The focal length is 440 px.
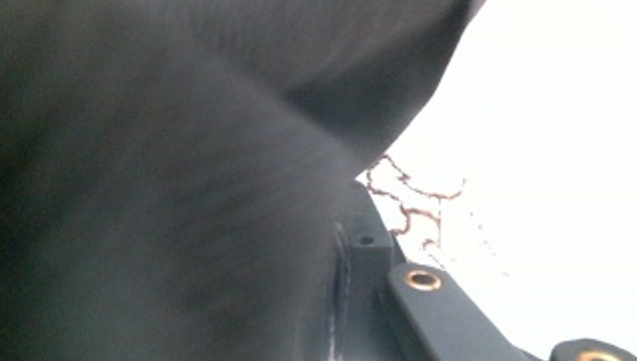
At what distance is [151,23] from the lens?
0.057 metres

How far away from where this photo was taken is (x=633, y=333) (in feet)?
0.577

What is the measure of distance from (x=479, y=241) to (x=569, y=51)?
0.506 feet

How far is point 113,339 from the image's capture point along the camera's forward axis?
0.055m

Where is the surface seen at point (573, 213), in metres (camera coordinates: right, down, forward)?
(0.119, 0.016, 0.214)

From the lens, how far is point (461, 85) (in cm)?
28.8

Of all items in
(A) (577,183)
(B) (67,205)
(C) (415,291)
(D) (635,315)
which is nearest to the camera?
(B) (67,205)

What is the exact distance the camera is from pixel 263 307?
6.7cm

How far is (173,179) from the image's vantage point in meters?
0.060

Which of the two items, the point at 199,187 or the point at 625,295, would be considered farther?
the point at 625,295

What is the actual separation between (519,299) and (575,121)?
115 mm

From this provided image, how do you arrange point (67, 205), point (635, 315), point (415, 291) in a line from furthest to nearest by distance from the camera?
point (635, 315), point (415, 291), point (67, 205)

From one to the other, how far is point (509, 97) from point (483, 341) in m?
0.239

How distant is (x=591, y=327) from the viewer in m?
0.180

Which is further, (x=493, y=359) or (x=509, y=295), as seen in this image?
(x=509, y=295)

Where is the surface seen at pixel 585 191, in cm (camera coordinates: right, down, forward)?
(12.8, 0.5, 22.0)

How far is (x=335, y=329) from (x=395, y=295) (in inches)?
0.75

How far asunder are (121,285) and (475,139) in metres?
0.233

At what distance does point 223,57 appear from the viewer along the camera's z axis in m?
0.065

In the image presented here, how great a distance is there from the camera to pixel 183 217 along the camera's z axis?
0.200 ft

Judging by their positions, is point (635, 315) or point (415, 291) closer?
point (415, 291)

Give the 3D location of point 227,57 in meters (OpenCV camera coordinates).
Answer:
(-0.014, -0.019, 0.065)
